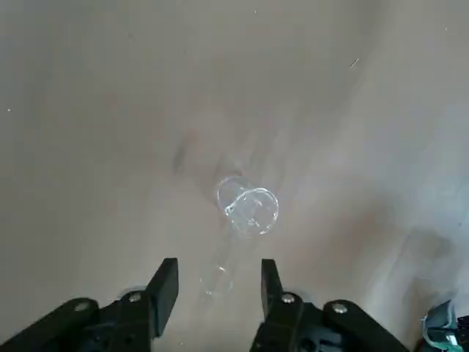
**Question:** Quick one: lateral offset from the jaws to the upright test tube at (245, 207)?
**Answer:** Right by 0.017 m.

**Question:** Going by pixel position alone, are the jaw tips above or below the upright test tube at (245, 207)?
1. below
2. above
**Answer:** 1

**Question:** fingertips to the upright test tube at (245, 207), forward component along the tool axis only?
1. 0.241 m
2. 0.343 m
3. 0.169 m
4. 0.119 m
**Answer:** 3

